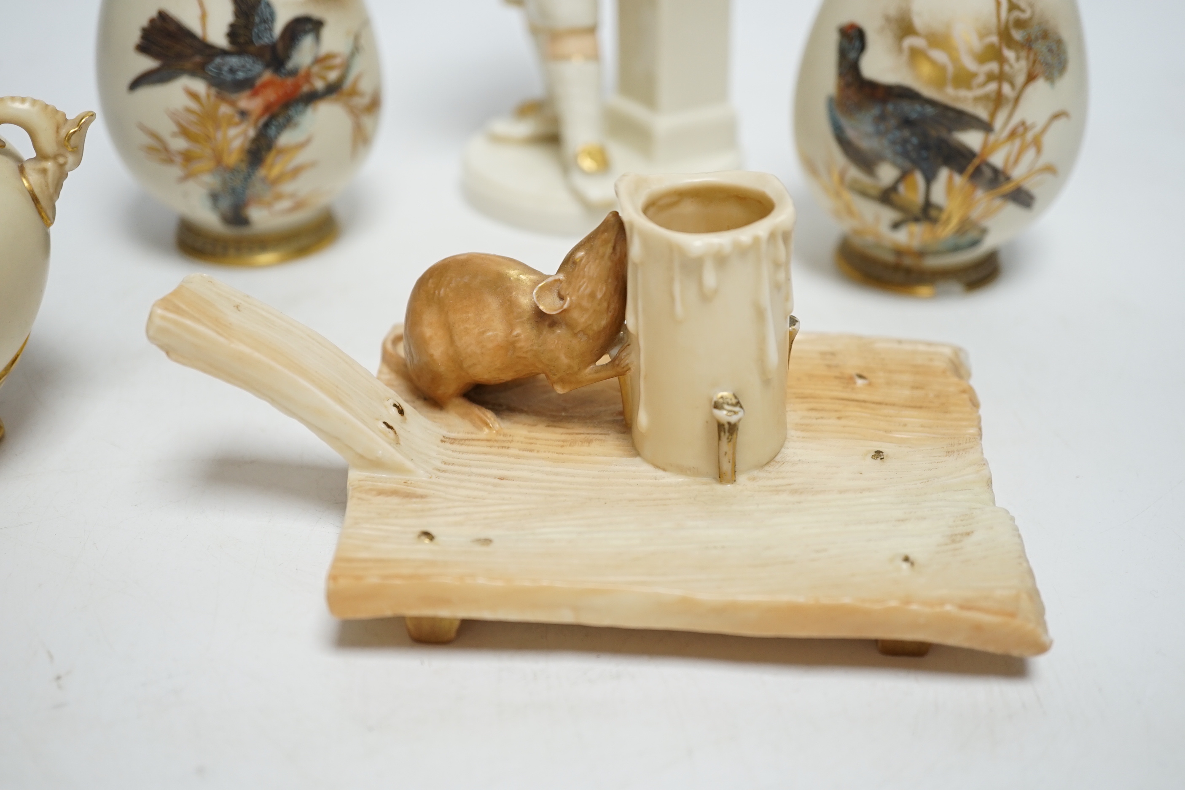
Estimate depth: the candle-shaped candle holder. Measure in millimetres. 406
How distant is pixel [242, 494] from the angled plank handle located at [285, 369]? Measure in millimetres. 56
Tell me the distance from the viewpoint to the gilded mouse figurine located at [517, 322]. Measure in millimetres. 428
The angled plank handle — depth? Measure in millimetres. 412
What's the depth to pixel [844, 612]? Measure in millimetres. 388
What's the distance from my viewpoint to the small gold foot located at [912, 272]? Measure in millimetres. 544
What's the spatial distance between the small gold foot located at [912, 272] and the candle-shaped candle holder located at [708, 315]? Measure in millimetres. 153
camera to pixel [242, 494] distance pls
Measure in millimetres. 458
